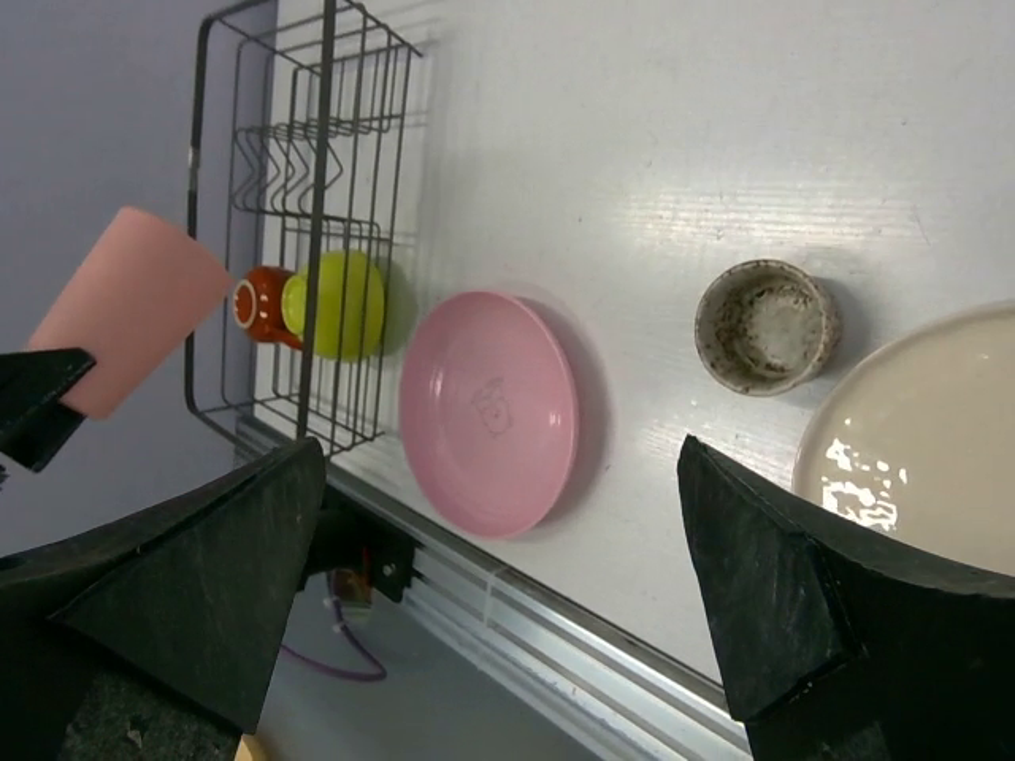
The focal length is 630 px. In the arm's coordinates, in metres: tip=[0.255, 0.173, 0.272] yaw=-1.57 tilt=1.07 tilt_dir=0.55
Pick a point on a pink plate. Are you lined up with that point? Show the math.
Pink plate: at (487, 405)
Where the gripper would land if it went straight down: (839, 401)
Gap right in the picture ~ -0.272 m
Gap up in the picture ~ -0.017 m
Picture right, in the arm's axes = (cos(yaw), sin(yaw)) = (cos(-1.57), sin(-1.57)) = (0.001, -1.000)
Picture up, in the arm's axes = (-sin(yaw), cos(yaw)) = (1.000, 0.001)
Move = gap right * picture right + gap up * picture up = -0.272 * (0.001, -1.000) + (-0.017) * (1.000, 0.001) = (-0.017, 0.272) m
New position = tip + move = (0.255, 0.173) + (-0.017, 0.272) = (0.238, 0.445) m
Distance to move = sqrt((-0.017)**2 + 0.272**2) = 0.273 m
Lined up (within 0.02 m)? 0.273 >= 0.02, so no
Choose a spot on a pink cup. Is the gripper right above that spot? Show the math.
Pink cup: at (146, 286)
Where the gripper would land if it went straight down: (839, 401)
Gap right in the picture ~ -0.346 m
Gap up in the picture ~ 0.069 m
Picture right, in the arm's axes = (cos(yaw), sin(yaw)) = (cos(-1.57), sin(-1.57)) = (0.001, -1.000)
Picture up, in the arm's axes = (-sin(yaw), cos(yaw)) = (1.000, 0.001)
Move = gap right * picture right + gap up * picture up = -0.346 * (0.001, -1.000) + 0.069 * (1.000, 0.001) = (0.069, 0.346) m
New position = tip + move = (0.255, 0.173) + (0.069, 0.346) = (0.324, 0.519) m
Distance to move = sqrt(0.069**2 + 0.346**2) = 0.353 m
Lined up (within 0.02 m)? 0.353 >= 0.02, so no
